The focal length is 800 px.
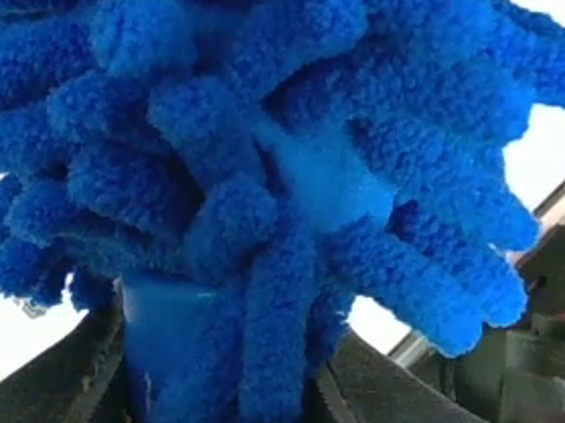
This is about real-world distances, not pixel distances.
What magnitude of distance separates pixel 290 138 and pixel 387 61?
1.4 cm

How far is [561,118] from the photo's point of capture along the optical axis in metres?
0.50

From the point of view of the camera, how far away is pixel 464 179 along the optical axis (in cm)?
9.2

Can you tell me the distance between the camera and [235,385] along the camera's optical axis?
3.74 inches

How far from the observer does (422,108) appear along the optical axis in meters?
0.09

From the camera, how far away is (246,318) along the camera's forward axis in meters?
0.09

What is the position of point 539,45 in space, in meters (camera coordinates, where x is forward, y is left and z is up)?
(0.087, -0.027, 0.018)

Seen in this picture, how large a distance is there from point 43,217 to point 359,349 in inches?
1.74

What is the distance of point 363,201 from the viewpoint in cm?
9.5

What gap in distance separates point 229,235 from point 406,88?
25 mm

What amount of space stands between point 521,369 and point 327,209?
302 mm

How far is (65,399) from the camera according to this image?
8.5 cm

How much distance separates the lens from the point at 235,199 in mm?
87

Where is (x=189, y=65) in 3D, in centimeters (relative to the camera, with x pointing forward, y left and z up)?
(8.4, 1.0, 1.6)

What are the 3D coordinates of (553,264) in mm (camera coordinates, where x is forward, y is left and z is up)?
(478, -158, -30)

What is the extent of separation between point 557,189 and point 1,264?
1.483ft

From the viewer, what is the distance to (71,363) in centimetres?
9.7
